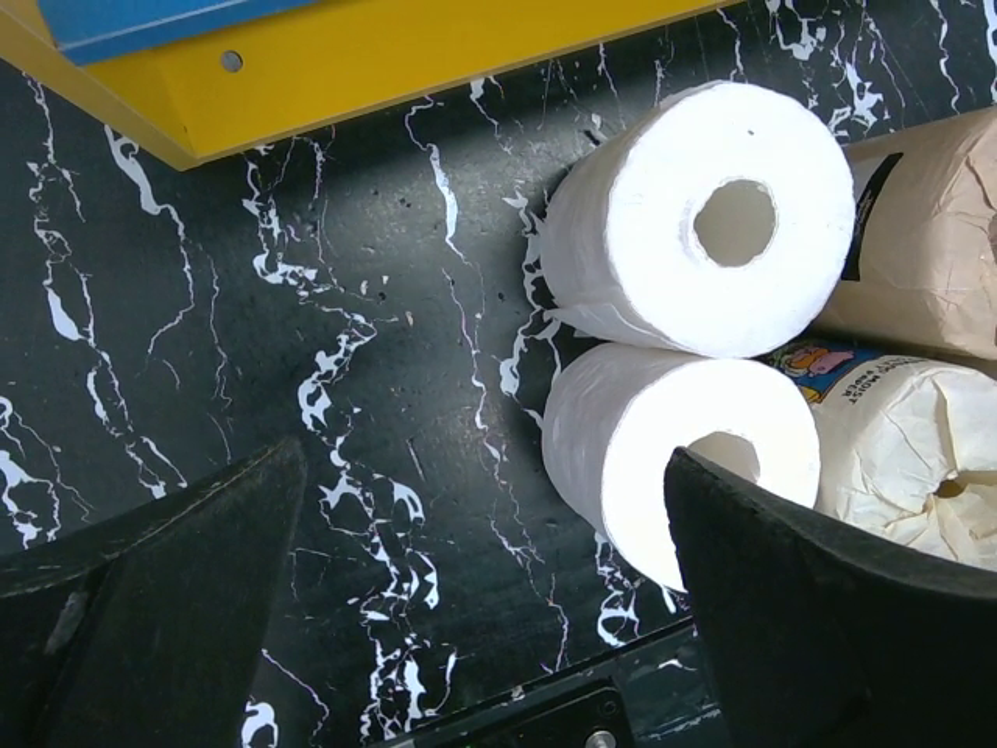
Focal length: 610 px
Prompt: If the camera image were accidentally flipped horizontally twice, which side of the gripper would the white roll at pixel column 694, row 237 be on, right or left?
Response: Right.

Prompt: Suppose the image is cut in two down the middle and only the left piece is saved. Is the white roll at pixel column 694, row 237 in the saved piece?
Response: No.

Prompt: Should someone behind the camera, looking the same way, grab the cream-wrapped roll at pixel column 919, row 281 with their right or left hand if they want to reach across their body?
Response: Left.

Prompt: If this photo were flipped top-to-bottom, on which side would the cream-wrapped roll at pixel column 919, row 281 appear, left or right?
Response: Right.

